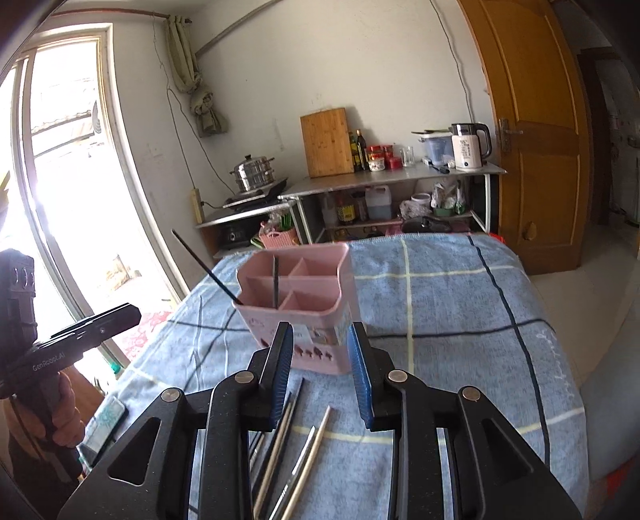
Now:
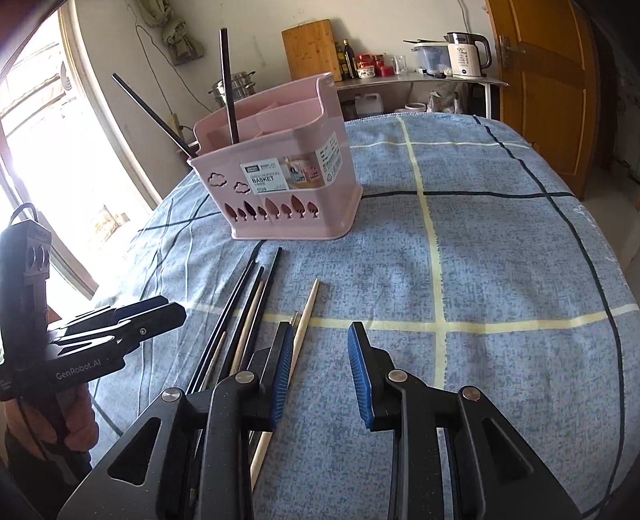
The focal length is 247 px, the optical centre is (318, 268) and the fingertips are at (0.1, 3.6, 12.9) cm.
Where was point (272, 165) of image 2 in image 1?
[301, 328]
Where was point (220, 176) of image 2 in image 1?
[259, 322]
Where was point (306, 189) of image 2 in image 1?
[325, 345]
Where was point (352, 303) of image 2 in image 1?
[352, 424]
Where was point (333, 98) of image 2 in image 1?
[348, 276]
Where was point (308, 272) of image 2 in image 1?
[323, 399]
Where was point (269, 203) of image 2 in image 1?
[297, 347]
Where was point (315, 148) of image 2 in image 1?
[334, 325]
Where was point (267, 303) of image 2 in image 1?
[294, 418]
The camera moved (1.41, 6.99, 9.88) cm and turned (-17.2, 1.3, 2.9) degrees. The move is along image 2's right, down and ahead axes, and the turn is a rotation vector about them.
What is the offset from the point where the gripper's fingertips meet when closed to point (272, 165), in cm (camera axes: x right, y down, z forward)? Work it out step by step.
In image 1: (301, 328)
Lens distortion: too large to triangulate
Estimated depth ≈ 18.7 cm
Right of the camera ≈ -3.8 cm
Down from the camera ≈ -8.5 cm
Offset = (right, down, depth) - fingertips = (-3.8, -8.5, 18.7) - (0.1, 3.6, 12.9) = (-3.9, -12.1, 5.8) cm
Is that point where the fingertips would close? no
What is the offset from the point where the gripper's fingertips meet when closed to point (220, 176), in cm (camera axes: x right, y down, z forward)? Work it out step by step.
In image 1: (259, 322)
Lens distortion: too large to triangulate
Estimated depth ≈ 21.3 cm
Right of the camera ≈ -9.4 cm
Down from the camera ≈ -8.9 cm
Offset = (right, down, depth) - fingertips = (-9.4, -8.9, 21.3) - (0.1, 3.6, 12.9) = (-9.5, -12.5, 8.4) cm
Is that point where the fingertips would close? no
